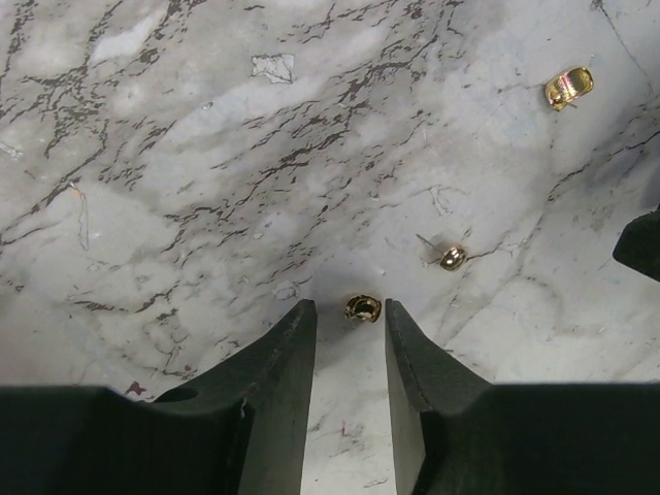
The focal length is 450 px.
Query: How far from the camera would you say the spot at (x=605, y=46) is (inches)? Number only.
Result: 5.3
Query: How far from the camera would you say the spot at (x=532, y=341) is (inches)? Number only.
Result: 6.9
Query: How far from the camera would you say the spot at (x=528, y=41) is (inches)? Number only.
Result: 5.2
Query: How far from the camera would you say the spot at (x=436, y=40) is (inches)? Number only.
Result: 5.0
